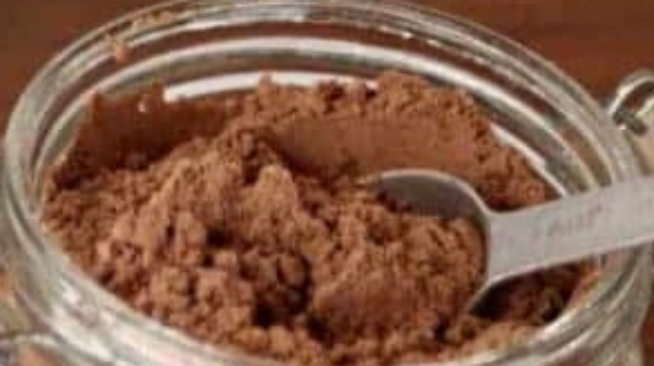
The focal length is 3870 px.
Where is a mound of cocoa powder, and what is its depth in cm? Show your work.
Location: (297, 222)
Endpoints: (47, 186), (579, 271)
Size in the image = sqrt((579 - 47)**2 + (271 - 186)**2) = 539 px
True size ~ 8.5 cm
Distance = focal length * true size / size in the image = 3870 * 8.5 / 539 = 61.0 cm
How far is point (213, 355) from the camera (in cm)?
57.7
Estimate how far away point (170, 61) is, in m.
0.658
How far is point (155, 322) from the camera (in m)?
0.584
